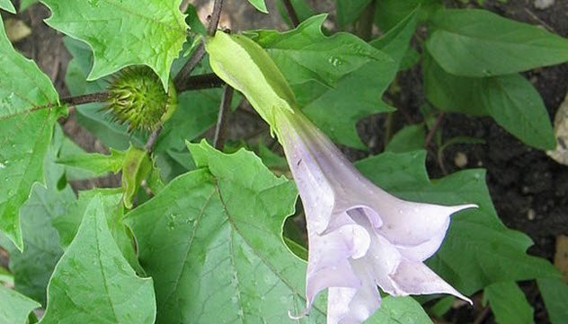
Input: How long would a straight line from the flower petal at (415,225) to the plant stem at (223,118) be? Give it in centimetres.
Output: approximately 10.4 centimetres
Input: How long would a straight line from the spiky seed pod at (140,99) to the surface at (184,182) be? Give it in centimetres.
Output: approximately 2.8 centimetres
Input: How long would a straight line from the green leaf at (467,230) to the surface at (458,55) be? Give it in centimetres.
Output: approximately 7.3 centimetres
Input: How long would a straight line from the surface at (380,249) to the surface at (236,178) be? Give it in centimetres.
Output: approximately 7.2 centimetres
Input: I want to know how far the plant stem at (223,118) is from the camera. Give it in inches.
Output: approximately 15.3 inches
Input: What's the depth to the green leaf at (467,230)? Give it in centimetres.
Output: approximately 43.5 centimetres
